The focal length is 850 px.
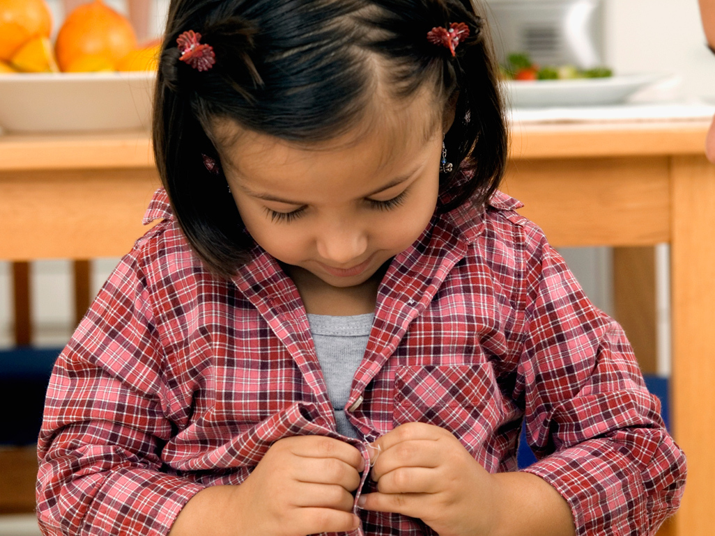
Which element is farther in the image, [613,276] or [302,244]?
[613,276]

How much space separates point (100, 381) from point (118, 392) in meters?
0.02

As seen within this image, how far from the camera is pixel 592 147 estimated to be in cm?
90

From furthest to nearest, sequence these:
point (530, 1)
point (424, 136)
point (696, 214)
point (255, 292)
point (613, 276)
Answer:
point (530, 1), point (613, 276), point (696, 214), point (255, 292), point (424, 136)

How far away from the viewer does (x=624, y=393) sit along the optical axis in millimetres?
771

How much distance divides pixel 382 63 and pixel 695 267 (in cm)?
50

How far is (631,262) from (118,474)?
1258mm

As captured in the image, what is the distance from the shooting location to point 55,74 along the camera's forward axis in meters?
1.03

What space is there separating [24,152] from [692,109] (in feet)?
2.58

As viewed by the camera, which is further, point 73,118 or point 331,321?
point 73,118

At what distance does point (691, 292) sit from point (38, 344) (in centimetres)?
244

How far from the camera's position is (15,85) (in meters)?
1.01

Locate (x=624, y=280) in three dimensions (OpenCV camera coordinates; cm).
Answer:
(55, 3, 174)

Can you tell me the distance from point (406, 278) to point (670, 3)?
90.8 inches

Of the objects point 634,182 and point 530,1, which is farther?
point 530,1

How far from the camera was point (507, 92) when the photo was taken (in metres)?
1.13

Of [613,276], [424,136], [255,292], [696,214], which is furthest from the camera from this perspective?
[613,276]

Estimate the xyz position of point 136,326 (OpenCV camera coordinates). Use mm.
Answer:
(-203, 53, 781)

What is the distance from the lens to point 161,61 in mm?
669

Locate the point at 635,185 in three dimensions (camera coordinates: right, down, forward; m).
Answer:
(0.31, -0.09, 0.94)

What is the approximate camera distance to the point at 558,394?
79 cm

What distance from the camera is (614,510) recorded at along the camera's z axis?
0.77 m

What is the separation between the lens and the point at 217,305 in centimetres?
78
